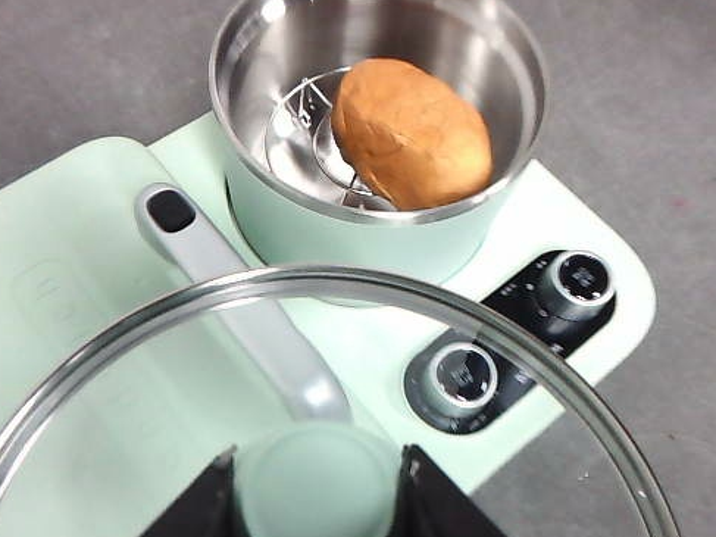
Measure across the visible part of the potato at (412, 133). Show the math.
Real size ≈ 5.9 cm
Edges: (369, 188), (450, 86)
Apparent size = √((450 − 369)² + (188 − 86)²) = 130 px
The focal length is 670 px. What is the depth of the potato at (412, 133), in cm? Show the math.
Depth = focal length × real size / apparent size = 670 × 5.9 / 130 = 30.4 cm
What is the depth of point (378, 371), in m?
0.337
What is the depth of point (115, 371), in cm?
29.9
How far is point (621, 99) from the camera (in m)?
0.493
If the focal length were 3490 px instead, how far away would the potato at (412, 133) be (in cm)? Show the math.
Depth = focal length × real size / apparent size = 3490 × 5.9 / 130 = 158.4 cm
